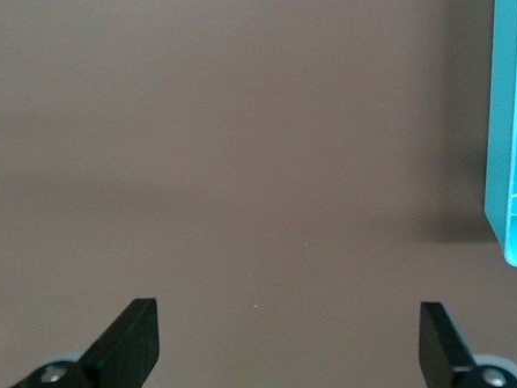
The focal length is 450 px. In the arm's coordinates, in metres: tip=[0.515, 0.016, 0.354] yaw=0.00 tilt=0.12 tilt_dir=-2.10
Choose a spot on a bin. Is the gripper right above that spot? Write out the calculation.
Bin: pixel (501, 147)
Going straight down, the gripper lands at: (328, 132)
Gap right in the picture ≈ 0.174 m
Gap up in the picture ≈ -0.004 m
Picture right, in the arm's axes = (cos(yaw), sin(yaw)) = (cos(0.00), sin(0.00)) = (1.000, 0.000)
Picture up, in the arm's axes = (-sin(yaw), cos(yaw)) = (0.000, 1.000)
Move = gap right · picture right + gap up · picture up = 0.174 · (1.000, 0.000) + (-0.004) · (0.000, 1.000) = (0.174, -0.004) m
New position = tip + move = (0.515, 0.016) + (0.174, -0.004) = (0.689, 0.012) m
Length of the move = √(0.174² + (-0.004)²) = 0.174 m
Lined up (within 0.02 m)? 0.174 ≥ 0.02, so no
